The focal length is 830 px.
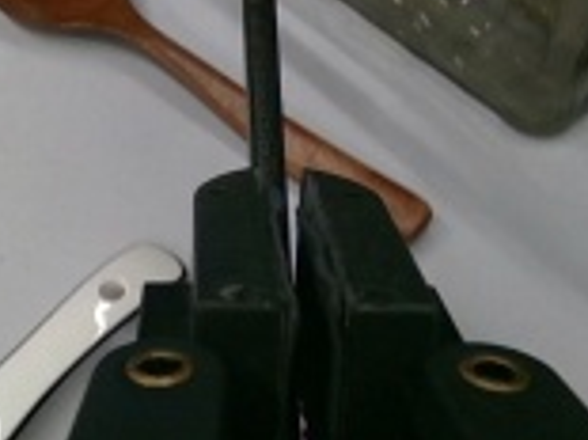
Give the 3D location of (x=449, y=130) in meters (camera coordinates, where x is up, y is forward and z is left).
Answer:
(0.025, 0.231, -0.042)

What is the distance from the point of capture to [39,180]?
0.23 m

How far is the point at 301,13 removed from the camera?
0.26m

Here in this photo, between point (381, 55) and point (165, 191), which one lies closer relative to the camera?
point (165, 191)

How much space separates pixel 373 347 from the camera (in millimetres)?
76

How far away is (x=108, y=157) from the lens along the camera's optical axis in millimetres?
228

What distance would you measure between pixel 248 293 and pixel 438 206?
0.15m

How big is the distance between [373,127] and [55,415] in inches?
4.49

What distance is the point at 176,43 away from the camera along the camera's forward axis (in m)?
0.24

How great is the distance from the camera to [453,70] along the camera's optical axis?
23.6cm

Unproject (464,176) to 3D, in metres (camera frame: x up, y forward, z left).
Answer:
(0.012, 0.223, -0.044)

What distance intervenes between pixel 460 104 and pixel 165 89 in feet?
0.28

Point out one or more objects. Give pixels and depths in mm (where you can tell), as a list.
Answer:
- stick (256, 5)
- brown wooden spoon (142, 36): 241 mm

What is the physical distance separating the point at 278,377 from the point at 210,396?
11 millimetres

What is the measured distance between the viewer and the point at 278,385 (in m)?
0.08

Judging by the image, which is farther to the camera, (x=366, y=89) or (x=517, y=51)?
(x=366, y=89)

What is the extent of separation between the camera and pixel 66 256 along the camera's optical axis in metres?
0.21

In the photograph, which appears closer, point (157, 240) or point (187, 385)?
point (187, 385)
